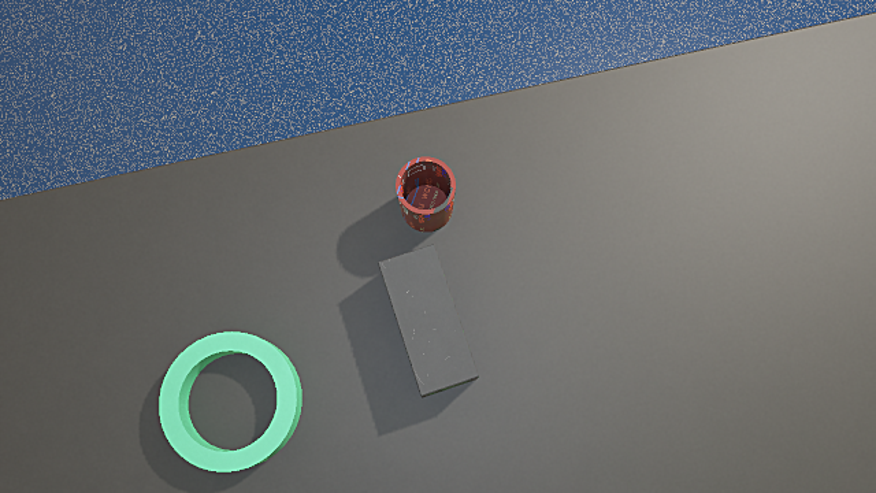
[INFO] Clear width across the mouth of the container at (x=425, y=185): 4 cm
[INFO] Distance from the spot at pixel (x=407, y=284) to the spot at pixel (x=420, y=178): 9 cm
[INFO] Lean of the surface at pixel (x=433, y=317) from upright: 90°
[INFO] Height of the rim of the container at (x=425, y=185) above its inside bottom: 6 cm
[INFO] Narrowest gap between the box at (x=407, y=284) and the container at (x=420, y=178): 2 cm
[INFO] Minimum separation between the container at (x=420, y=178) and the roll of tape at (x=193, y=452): 15 cm
